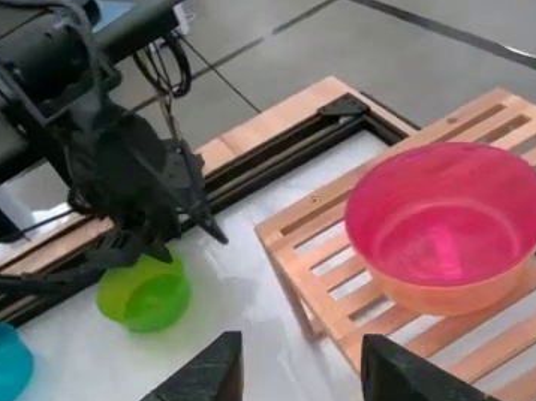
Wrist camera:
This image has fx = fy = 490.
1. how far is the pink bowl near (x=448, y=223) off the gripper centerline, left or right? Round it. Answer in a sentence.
The side offset from the fingertips to the pink bowl near (x=448, y=223) works out to 12 cm right.
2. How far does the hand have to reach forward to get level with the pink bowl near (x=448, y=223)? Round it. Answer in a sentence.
Looking down the gripper's axis, the fingertips are behind the pink bowl near (x=448, y=223) by 22 cm.
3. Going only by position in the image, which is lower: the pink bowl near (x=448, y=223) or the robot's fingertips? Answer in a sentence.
In the image, the robot's fingertips appear lower than the pink bowl near (x=448, y=223).
